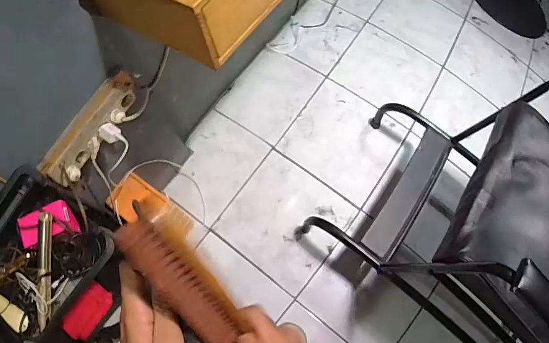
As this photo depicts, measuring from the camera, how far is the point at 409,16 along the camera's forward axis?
63.78 inches

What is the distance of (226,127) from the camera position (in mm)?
1487

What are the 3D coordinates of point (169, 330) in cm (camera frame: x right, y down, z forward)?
(-7.7, 12.1, 26.1)

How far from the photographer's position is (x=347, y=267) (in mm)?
1276

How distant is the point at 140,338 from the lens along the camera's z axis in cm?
25.5

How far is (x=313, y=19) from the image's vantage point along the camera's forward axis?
162.3cm

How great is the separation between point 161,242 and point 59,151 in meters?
0.694

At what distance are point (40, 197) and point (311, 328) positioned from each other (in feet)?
3.082

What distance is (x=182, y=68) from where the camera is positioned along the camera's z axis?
1.327m

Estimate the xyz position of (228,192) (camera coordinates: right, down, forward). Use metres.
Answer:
(-0.170, 0.078, 1.376)

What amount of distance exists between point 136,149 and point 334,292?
810 mm

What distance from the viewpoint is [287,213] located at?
135.5cm

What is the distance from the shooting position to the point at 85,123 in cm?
80.5

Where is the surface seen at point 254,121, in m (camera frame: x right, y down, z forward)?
(-0.074, -0.198, 1.493)

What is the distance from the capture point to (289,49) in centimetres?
159.6
